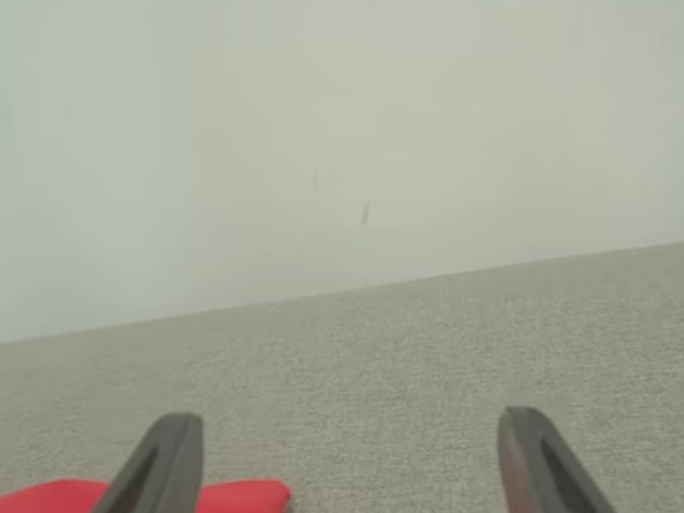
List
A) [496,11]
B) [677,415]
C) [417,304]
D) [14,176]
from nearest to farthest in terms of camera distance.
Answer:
1. [677,415]
2. [417,304]
3. [496,11]
4. [14,176]

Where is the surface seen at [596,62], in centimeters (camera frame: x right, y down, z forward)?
(18.0, -13.4, 55.2)

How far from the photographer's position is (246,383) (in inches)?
13.95

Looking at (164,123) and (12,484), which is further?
(164,123)

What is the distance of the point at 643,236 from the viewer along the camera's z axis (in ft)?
1.909

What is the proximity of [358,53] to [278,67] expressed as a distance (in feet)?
0.198

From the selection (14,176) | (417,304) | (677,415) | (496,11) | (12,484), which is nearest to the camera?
(677,415)

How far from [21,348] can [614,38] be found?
44.6cm

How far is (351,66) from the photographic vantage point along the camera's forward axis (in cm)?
58.2

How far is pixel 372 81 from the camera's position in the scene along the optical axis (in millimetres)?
582

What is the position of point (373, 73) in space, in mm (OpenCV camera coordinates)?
(25, -130, 580)

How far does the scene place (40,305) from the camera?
2.259ft

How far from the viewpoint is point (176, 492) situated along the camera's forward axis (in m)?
0.093

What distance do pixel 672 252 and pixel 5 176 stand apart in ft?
1.713

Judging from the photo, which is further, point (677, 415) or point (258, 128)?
point (258, 128)

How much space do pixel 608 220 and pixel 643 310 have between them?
259 mm

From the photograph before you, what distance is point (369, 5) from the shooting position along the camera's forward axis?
1.859 ft

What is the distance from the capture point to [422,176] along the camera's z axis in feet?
1.963

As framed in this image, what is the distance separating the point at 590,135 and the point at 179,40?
0.309 m

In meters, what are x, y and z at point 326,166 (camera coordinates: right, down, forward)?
(-0.010, -0.068, 0.607)

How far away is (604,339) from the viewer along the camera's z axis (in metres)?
0.319

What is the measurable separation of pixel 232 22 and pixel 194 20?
0.028 meters

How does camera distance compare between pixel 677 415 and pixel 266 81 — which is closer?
pixel 677 415
